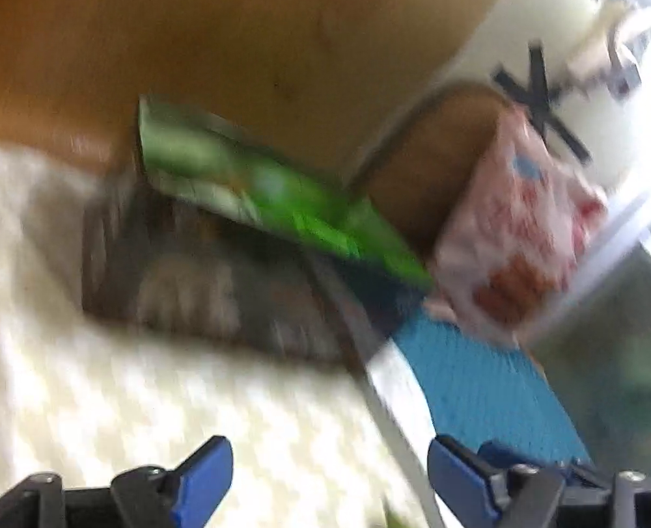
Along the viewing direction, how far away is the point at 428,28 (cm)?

36.3cm

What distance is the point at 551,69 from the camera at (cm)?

44.4cm

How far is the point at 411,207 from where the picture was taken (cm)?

49.4cm

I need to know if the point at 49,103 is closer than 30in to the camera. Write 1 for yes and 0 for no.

1

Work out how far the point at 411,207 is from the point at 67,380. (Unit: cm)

38.4cm

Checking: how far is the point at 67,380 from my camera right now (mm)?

183mm

